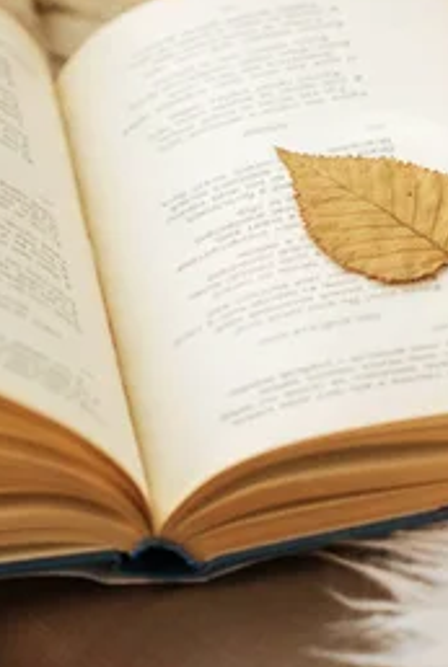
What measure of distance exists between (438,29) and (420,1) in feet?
0.06

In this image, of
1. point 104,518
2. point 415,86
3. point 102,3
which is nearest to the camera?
point 104,518

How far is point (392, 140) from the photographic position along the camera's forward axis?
27.2 inches

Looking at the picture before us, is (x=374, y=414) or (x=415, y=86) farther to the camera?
(x=415, y=86)

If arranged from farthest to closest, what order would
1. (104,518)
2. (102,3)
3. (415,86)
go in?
(102,3), (415,86), (104,518)

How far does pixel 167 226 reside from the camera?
672mm

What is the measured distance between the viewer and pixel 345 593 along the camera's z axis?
0.64m

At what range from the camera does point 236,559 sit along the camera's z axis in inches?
24.8

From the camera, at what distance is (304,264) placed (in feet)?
2.13

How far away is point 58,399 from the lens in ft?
1.93

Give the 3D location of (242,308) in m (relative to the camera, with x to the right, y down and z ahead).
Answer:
(0.01, -0.01, 0.64)

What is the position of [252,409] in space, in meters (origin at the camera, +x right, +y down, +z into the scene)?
(0.01, 0.03, 0.61)

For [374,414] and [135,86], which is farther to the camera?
[135,86]

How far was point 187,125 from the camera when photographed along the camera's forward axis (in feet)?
2.28

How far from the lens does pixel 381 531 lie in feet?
2.12

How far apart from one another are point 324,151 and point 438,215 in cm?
5

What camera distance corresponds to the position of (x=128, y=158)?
698mm

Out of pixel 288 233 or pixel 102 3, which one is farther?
pixel 102 3

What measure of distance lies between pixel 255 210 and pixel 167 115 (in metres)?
0.07

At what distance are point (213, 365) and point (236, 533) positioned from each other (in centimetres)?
6

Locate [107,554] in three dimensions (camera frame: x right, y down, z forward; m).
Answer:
(-0.04, 0.08, 0.62)

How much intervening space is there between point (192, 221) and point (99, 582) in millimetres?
149

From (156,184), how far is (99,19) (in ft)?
0.64
